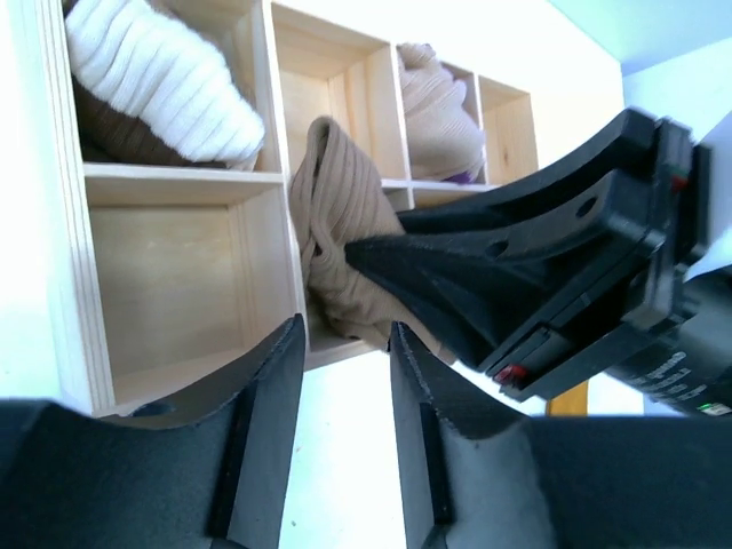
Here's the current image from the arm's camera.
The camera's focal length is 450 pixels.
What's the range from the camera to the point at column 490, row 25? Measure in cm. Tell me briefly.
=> It's roughly 39.6 cm from the lens.
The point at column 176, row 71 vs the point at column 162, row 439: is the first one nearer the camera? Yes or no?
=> No
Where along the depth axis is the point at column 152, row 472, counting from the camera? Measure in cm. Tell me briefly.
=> Around 5.0 cm.
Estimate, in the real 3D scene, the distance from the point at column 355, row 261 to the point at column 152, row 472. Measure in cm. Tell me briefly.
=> Close to 15.2 cm.
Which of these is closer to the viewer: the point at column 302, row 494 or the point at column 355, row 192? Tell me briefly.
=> Pretty sure it's the point at column 355, row 192.
